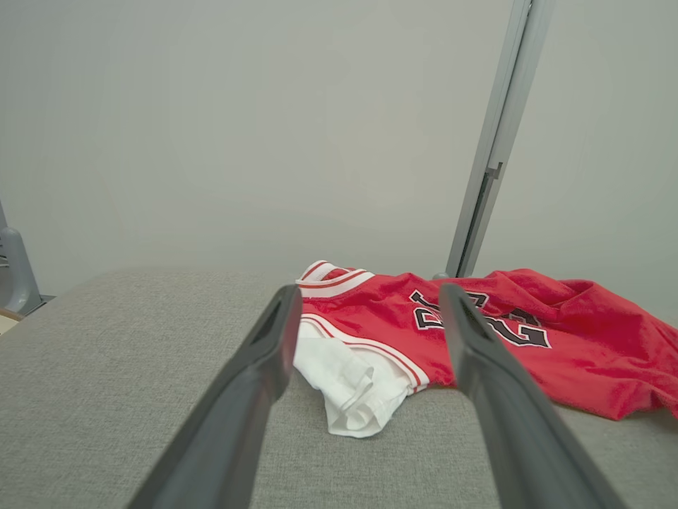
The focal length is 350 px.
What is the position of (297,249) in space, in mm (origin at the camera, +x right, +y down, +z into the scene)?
(-88, -9, 777)

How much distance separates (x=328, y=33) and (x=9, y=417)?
0.644 metres

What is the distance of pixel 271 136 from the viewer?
26.93 inches

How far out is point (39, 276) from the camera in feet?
2.735

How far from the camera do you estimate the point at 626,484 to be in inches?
7.69

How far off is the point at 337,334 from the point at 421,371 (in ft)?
0.270

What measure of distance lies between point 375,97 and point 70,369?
1.944 feet

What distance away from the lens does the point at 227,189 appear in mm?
730

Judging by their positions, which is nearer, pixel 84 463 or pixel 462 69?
pixel 84 463

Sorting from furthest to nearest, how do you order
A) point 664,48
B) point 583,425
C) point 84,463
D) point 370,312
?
1. point 664,48
2. point 370,312
3. point 583,425
4. point 84,463

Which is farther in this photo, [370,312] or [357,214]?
[357,214]

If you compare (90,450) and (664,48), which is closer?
(90,450)

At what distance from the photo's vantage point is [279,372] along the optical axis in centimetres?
8.0

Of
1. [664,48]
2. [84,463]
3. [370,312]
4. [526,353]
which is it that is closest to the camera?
[84,463]

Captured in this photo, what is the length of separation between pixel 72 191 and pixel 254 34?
0.479 metres

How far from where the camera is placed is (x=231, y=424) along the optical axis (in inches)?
2.46

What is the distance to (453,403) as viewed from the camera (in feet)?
0.830

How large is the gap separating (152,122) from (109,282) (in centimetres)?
38.4

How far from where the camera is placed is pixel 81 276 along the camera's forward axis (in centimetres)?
82.6

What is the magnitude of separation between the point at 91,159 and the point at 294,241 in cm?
41.2

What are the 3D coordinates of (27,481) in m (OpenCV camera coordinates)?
(-0.174, 0.126, 0.196)

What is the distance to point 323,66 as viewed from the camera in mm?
631

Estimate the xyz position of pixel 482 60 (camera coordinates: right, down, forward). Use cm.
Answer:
(25.7, -35.0, 61.0)
